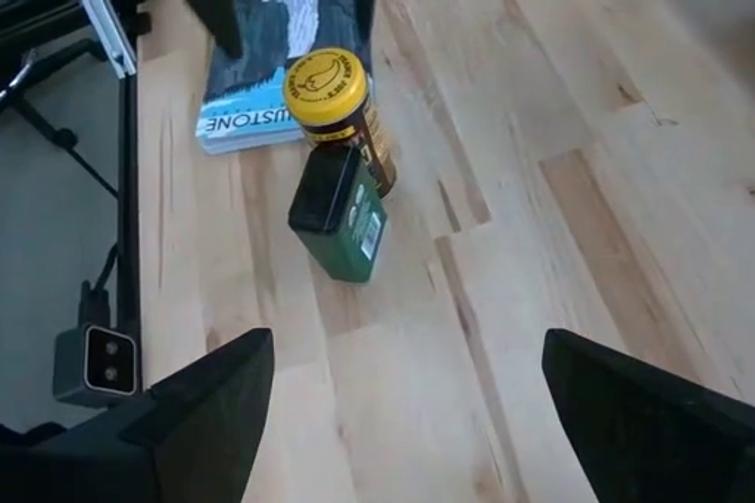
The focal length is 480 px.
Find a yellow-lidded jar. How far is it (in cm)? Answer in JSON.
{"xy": [325, 93], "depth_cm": 26.5}
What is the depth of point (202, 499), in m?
0.07
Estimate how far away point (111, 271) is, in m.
0.39
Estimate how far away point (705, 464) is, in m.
0.06
